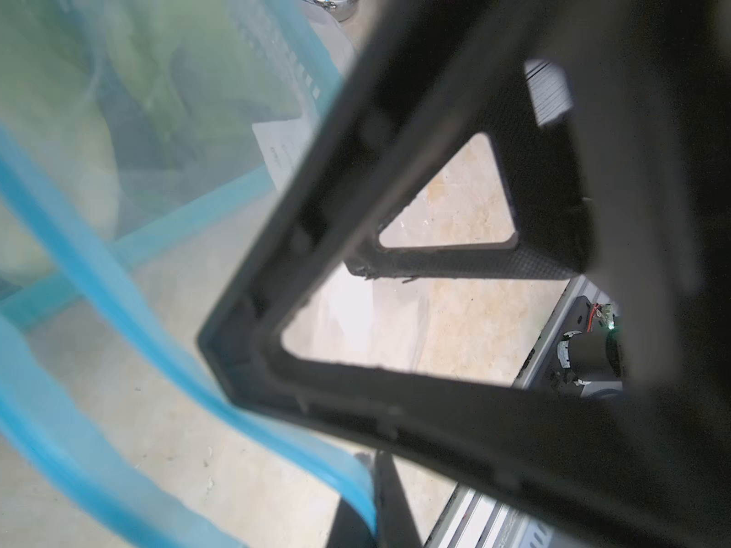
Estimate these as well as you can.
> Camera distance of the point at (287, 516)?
~0.244 metres
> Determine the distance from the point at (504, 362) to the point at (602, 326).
~0.151 metres
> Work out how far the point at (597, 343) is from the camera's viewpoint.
~0.385 metres
